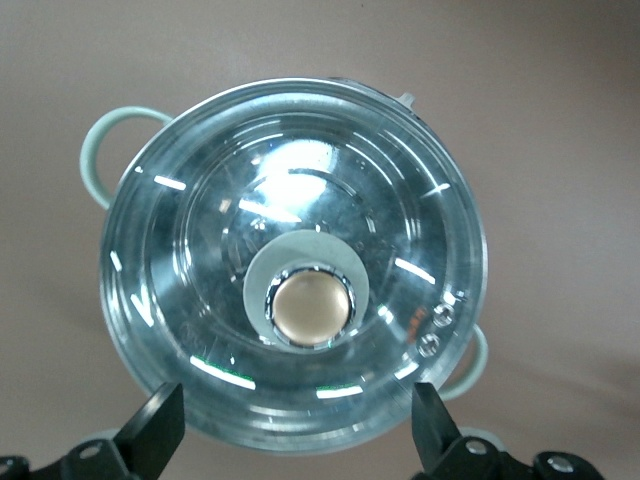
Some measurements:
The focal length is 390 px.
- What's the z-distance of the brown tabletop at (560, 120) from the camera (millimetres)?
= 386
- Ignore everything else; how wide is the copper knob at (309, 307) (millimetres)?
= 39
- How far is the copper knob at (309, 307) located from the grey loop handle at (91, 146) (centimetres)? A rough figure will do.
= 17
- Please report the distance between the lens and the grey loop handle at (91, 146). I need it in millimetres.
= 237
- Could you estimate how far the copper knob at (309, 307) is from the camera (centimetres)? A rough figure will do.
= 19
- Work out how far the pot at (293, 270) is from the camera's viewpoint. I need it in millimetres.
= 193
